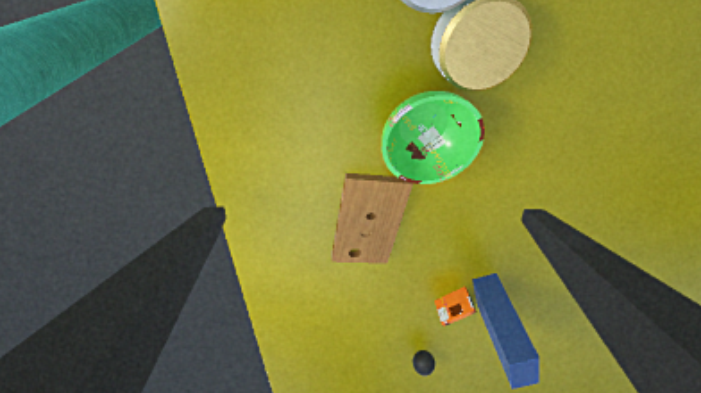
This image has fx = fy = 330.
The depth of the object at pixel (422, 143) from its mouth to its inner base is 4.0 cm.
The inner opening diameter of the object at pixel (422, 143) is 9.7 cm.
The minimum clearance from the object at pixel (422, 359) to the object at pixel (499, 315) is 15.5 cm.
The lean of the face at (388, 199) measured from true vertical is 90 deg.
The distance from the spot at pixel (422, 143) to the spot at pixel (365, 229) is 14.5 cm.
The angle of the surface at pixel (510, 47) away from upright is 90 deg.
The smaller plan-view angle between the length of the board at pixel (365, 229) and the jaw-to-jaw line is 82 deg.
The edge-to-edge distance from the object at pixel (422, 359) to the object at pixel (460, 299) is 15.6 cm.
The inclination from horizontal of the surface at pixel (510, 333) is 90 deg.
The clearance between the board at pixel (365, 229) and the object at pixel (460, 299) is 16.0 cm.
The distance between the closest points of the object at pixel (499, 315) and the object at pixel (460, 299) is 1.2 cm.
